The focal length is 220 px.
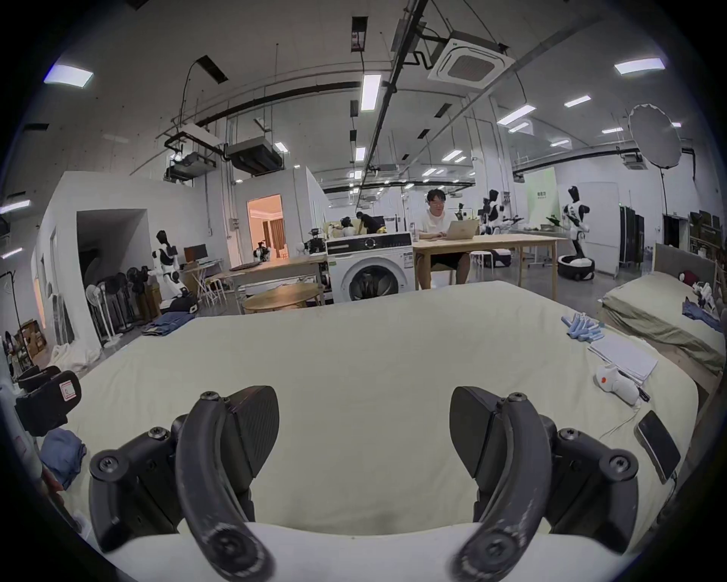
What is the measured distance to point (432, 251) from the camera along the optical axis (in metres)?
1.457

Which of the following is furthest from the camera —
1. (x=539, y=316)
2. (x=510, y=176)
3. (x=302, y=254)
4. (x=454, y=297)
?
(x=510, y=176)

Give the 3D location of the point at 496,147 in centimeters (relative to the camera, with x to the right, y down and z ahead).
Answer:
(411.5, -441.1, 482.2)

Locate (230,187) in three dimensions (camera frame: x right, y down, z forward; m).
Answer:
(-3.961, -3.079, 5.142)

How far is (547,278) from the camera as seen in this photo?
2.695m

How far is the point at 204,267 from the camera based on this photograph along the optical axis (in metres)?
3.835

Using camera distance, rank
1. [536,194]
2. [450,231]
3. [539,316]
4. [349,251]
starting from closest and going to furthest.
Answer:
[539,316] < [349,251] < [450,231] < [536,194]

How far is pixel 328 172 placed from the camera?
799.4cm

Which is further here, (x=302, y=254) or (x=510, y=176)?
(x=510, y=176)

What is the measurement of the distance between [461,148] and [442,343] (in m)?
8.598

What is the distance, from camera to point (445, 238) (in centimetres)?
178.3

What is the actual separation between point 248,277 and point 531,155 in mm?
9524

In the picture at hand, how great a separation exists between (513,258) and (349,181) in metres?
6.885

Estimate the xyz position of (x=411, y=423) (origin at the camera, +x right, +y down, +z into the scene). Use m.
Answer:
(0.078, 0.218, 0.307)

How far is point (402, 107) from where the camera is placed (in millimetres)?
5519

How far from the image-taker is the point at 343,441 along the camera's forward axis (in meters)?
0.286

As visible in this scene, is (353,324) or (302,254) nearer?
(353,324)

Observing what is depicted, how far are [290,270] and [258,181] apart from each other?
5646 millimetres

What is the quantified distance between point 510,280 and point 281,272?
3.249 metres

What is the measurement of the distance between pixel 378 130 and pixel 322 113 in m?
2.551

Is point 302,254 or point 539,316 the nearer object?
point 539,316

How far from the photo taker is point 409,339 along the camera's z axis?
1.936 feet

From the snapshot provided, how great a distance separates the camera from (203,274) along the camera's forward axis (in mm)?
3948
